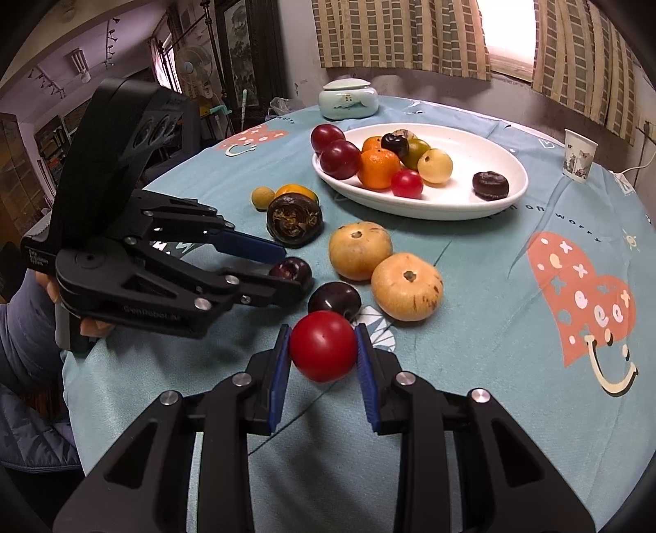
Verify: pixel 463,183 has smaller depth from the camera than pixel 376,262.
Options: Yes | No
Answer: No
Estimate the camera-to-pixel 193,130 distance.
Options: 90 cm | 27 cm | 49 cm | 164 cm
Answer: 164 cm
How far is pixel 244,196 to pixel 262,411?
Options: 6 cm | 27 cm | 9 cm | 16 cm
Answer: 27 cm
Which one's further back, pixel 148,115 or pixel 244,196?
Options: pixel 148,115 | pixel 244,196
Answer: pixel 244,196
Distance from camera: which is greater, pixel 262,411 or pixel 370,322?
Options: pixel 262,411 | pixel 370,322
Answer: pixel 370,322
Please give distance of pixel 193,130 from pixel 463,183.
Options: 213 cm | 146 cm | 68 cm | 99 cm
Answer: 213 cm
